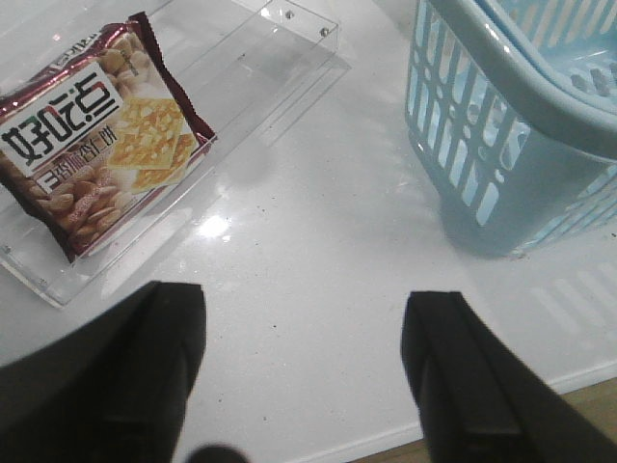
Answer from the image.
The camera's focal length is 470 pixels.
### Estimate depth: the spot at pixel [176, 163]. Give it in centimetres.
38.5 cm

### I want to know how far the spot at pixel [27, 180] is from the camera. Give it in centimetres.
30.2 cm

### ok so the spot at pixel [469, 89] and the spot at pixel [478, 236], which one is further away from the camera in this shot
the spot at pixel [478, 236]

### Not the pixel distance, the real one: how far is the spot at pixel [27, 180] from the spot at pixel [8, 265], in centimetres?
8.7 cm

### Report the depth value at the spot at pixel [328, 426]. Give it in centimetres.
30.6 cm

### what is distance of the spot at pixel [8, 265] to the camera
Give it in centimetres.
35.0 cm

### How far is the spot at pixel [452, 93] from me, looking through this camera, in centimetres?
31.2 cm

### Find the real distance, not the image one, between the spot at pixel [176, 163] and the spot at pixel [469, 89]. Give it in centimetres.
22.9 cm

